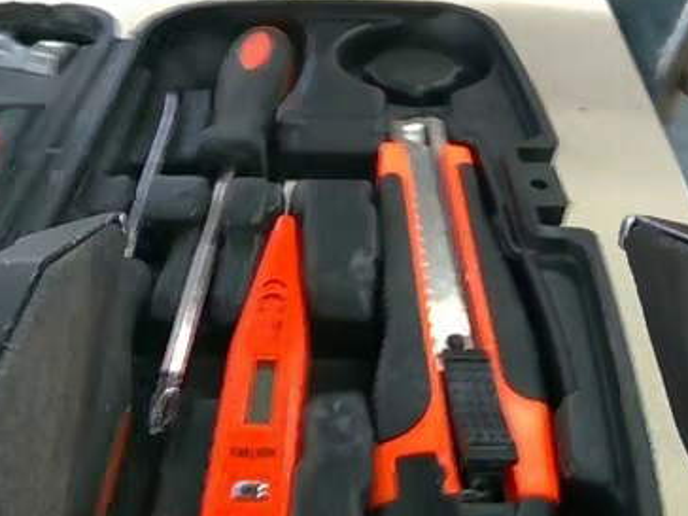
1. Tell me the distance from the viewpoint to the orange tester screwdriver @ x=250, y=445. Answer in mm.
approx. 156mm
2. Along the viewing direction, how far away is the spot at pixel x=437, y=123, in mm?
approx. 245mm
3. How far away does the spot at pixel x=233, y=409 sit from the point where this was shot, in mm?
approx. 162mm
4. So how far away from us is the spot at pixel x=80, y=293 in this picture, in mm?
approx. 83mm
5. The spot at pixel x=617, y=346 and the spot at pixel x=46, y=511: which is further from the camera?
the spot at pixel x=617, y=346
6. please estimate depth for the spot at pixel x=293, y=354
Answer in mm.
approx. 174mm
